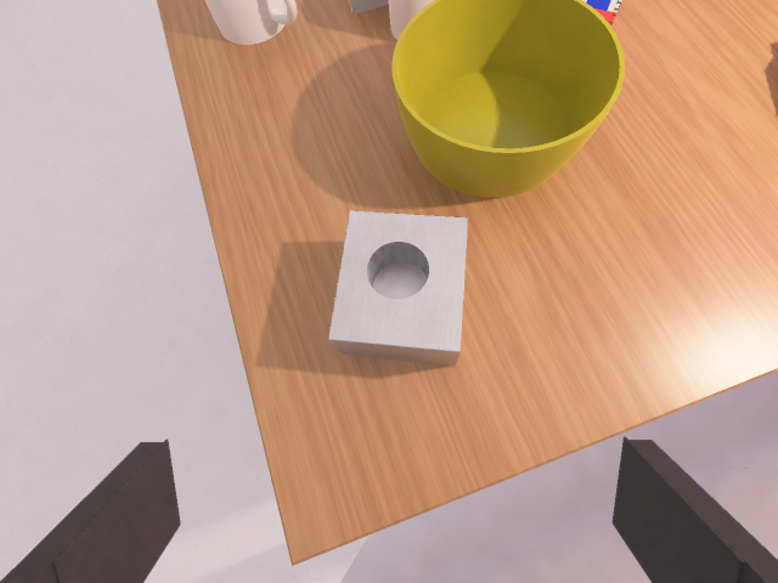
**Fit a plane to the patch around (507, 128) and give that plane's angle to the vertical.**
90°

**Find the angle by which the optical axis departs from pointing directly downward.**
20°

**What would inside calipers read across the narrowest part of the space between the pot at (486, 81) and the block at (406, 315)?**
4.0 centimeters

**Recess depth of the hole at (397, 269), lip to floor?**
3.6 centimeters

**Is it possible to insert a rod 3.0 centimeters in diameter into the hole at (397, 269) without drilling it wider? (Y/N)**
Y

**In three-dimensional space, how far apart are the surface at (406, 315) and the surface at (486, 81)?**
26.3 centimeters

